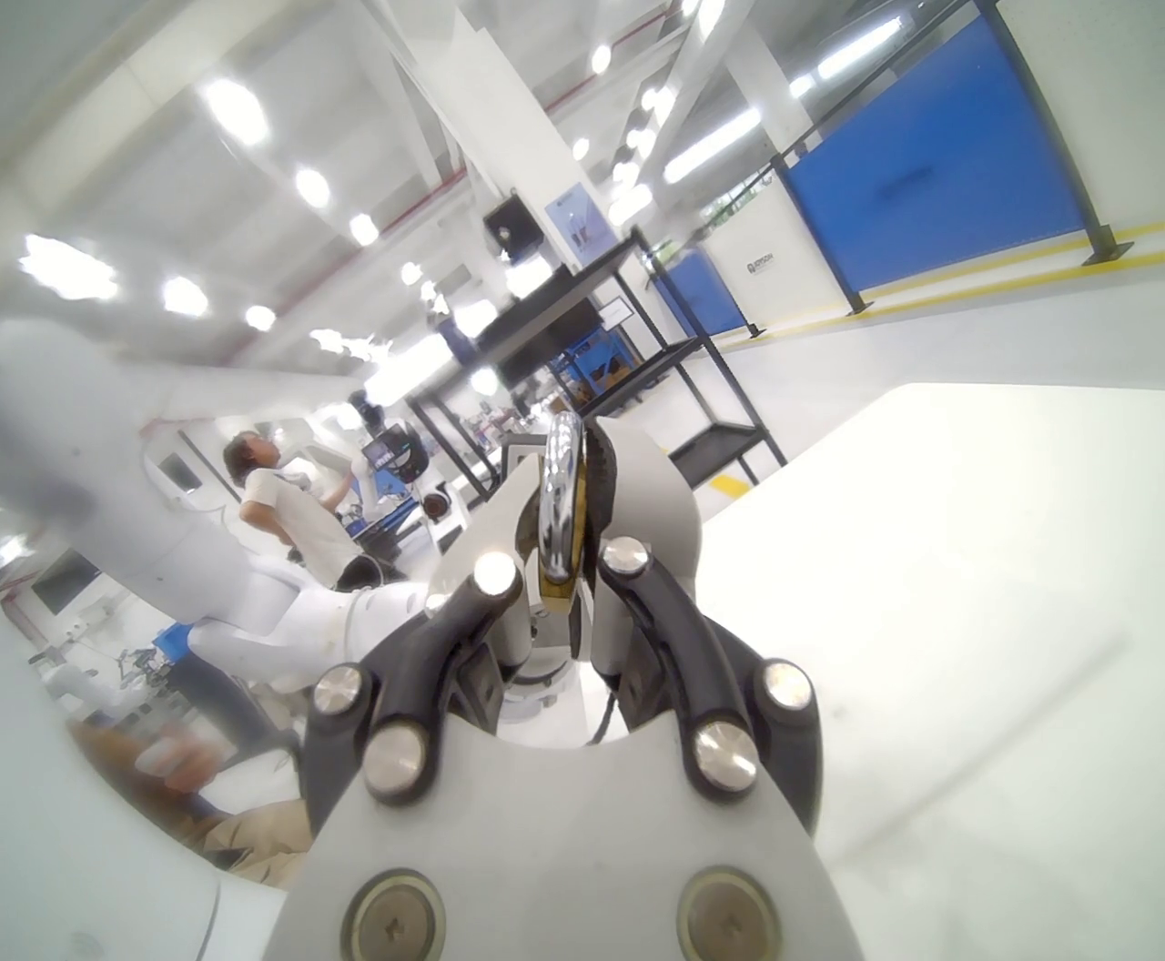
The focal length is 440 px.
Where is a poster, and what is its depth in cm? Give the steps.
Position in the image: (584, 228)
Endpoints: (562, 238), (600, 211)
Size in pixels = √((600 − 562)² + (238 − 211)²) = 47 px
Actual size ≈ 28.5 cm
Distance from the camera = focal length × actual size ÷ size in pixels = 440 × 28.5 ÷ 47 = 266.8 cm
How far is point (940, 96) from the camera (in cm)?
165.3
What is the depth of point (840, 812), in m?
0.25
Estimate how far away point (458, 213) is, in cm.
478.3
